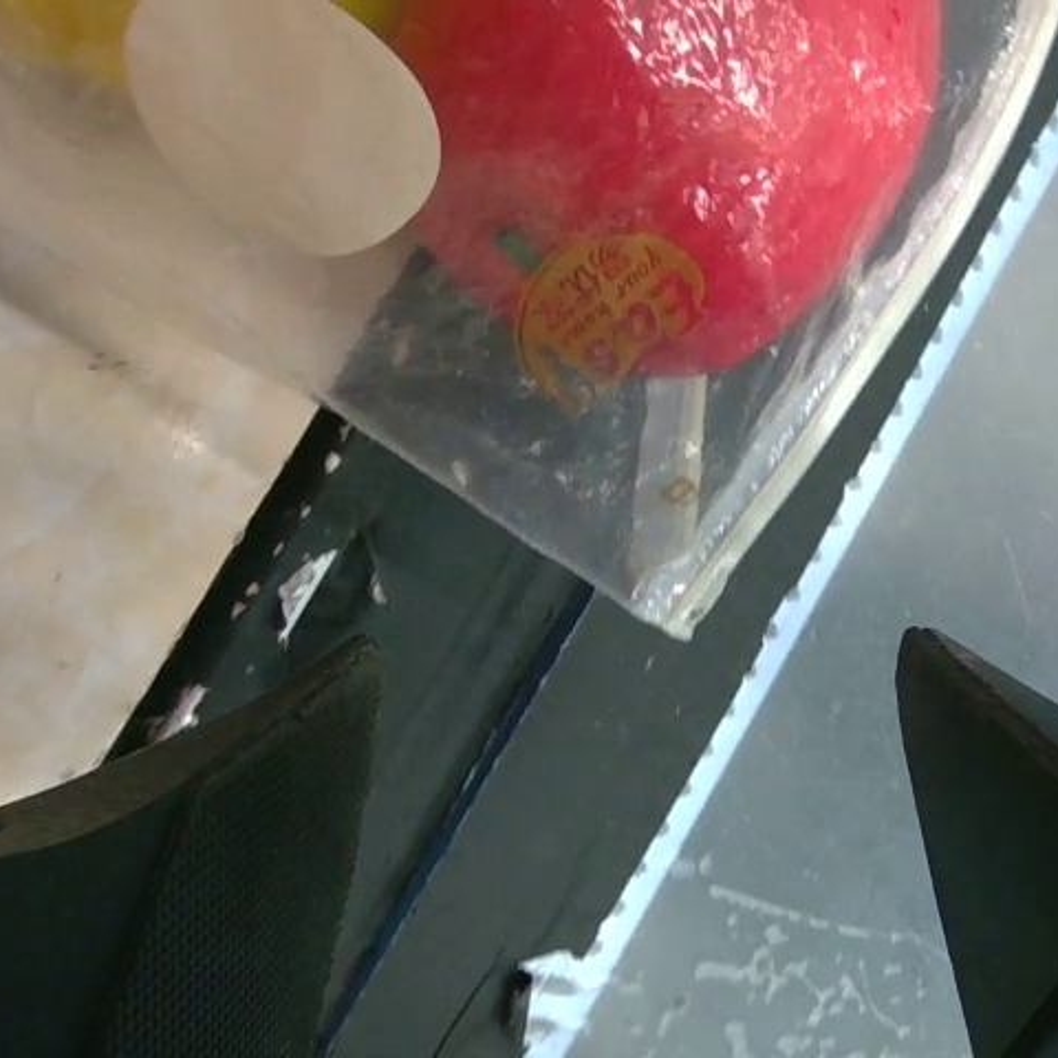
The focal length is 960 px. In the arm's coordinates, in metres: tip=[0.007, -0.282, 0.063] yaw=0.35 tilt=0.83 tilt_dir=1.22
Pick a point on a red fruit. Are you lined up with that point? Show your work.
Red fruit: pixel (686, 133)
Where the gripper would land if it went straight down: (496, 568)
Error right in the image ≈ -0.008 m (measured in the arm's xy plane; from this camera angle, the point appears right of the landing spot)
Error up in the image ≈ 0.073 m
Image right, in the arm's axes = (cos(yaw), sin(yaw)) = (cos(0.35), sin(0.35)) = (0.939, 0.343)
Image up, in the arm's axes = (-sin(yaw), cos(yaw)) = (-0.343, 0.939)
Move = error right × image right + error up × image up = -0.008 × (0.939, 0.343) + 0.073 × (-0.343, 0.939) = (-0.033, 0.066) m
New position = tip + move = (0.007, -0.282) + (-0.033, 0.066) = (-0.026, -0.216) m
Length of the move = √((-0.033)² + 0.066²) = 0.074 m
Lined up (within 0.02 m)? 0.074 ≥ 0.02, so no
